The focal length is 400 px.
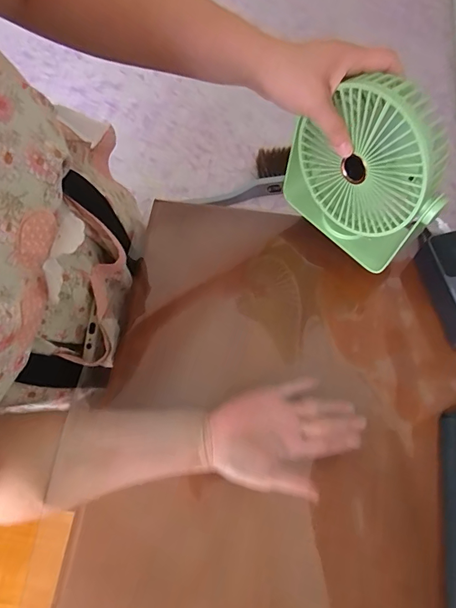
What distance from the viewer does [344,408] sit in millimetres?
415

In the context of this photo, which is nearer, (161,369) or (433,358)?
(433,358)

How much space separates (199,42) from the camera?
1.134ft

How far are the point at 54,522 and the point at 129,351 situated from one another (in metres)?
0.40

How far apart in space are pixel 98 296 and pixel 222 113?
0.74 m

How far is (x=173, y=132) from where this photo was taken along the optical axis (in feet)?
3.31

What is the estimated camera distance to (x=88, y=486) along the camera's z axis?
0.35 meters

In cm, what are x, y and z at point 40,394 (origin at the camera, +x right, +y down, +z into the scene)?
(-18.5, 9.1, 40.8)

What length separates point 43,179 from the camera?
273 millimetres

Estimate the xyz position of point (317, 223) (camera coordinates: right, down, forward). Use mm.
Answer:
(109, -96, 474)

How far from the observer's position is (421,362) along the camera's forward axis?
0.44m

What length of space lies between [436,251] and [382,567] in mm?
344

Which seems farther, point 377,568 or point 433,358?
point 433,358

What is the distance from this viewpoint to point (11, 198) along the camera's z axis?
0.25 meters

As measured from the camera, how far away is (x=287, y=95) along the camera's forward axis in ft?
1.16

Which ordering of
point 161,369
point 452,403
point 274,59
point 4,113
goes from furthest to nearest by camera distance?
point 161,369 → point 452,403 → point 274,59 → point 4,113

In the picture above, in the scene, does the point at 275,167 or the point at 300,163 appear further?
the point at 275,167

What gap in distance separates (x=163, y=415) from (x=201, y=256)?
0.796ft

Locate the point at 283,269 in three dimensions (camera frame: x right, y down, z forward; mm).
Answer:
(86, -52, 605)

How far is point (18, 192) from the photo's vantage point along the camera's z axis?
10.10 inches

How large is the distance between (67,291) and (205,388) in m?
0.26

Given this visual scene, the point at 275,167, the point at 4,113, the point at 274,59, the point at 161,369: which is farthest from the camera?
the point at 275,167

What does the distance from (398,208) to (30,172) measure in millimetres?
308
